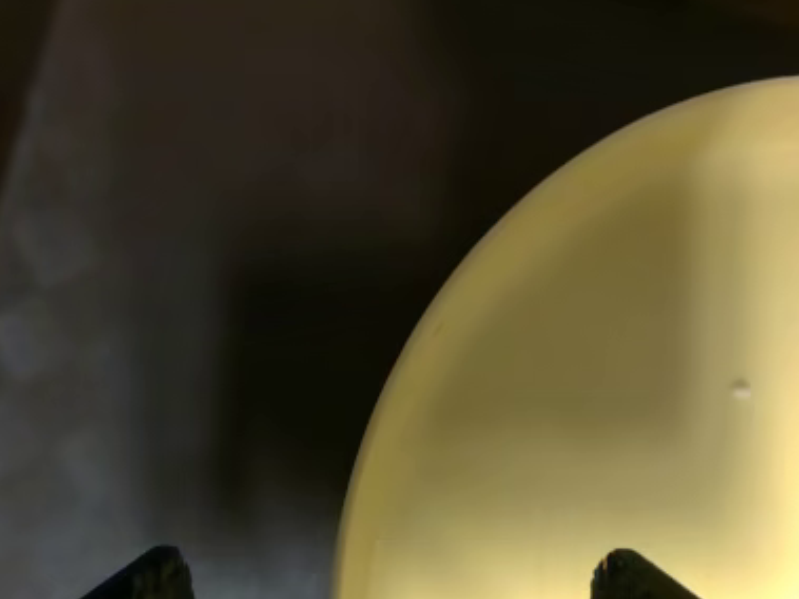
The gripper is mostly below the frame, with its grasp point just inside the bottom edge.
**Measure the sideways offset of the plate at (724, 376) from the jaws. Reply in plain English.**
The horizontal offset in the image from the tool tip to the plate at (724, 376) is 68 millimetres to the right.

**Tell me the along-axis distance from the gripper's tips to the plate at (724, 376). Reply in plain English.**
The fingertips would draw level with the plate at (724, 376) after a forward move of 48 millimetres.

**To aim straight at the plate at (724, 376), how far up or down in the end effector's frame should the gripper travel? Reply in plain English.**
Looking through the wrist camera, the vertical separation between the gripper's forward line and the plate at (724, 376) is 8 millimetres up.

